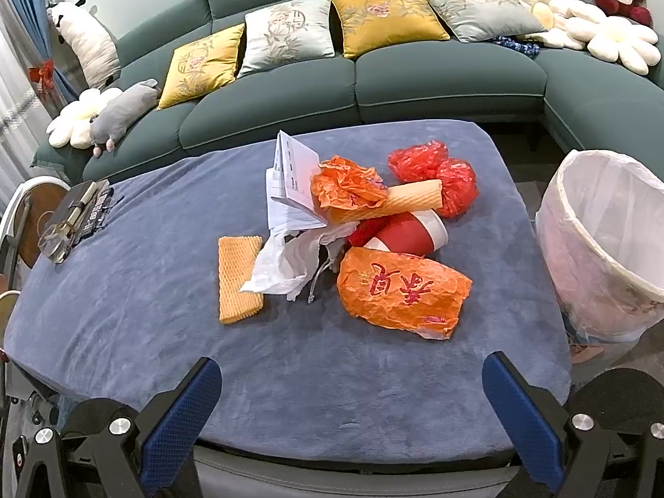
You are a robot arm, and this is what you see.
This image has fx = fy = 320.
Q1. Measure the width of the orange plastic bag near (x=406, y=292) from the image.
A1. 8.1 centimetres

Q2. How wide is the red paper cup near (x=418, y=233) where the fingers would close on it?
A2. 4.8 centimetres

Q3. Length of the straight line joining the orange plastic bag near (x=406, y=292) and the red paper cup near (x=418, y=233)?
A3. 7.3 centimetres

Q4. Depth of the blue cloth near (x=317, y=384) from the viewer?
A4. 33.1 centimetres

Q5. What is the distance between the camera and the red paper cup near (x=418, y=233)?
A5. 36.0 centimetres

